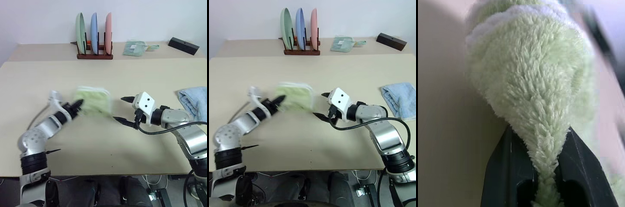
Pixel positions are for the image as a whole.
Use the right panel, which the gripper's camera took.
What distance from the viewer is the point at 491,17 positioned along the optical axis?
0.085 metres

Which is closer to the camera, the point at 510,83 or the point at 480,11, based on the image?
the point at 510,83

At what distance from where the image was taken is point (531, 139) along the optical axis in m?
0.064

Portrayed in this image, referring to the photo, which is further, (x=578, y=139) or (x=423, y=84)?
(x=423, y=84)

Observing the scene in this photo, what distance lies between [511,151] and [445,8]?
12.7 cm

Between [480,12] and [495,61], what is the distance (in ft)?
0.125

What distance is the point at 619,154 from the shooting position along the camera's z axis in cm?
38.5

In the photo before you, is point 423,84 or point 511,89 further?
point 423,84

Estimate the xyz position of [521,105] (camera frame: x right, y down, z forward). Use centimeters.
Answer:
(0.0, 0.0, 6.5)

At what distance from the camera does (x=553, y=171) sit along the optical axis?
0.062m

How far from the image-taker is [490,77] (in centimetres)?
7.3

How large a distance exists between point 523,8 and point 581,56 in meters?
0.030

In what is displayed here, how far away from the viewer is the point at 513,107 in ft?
0.216

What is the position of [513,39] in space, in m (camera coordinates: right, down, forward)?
(-0.003, -0.022, 0.072)

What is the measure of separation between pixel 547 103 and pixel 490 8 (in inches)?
2.17

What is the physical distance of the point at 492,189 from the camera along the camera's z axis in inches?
2.25

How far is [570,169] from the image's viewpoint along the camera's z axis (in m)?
0.061

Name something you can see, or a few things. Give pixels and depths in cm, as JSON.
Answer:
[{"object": "towel", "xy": [531, 71], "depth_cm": 6.7}]
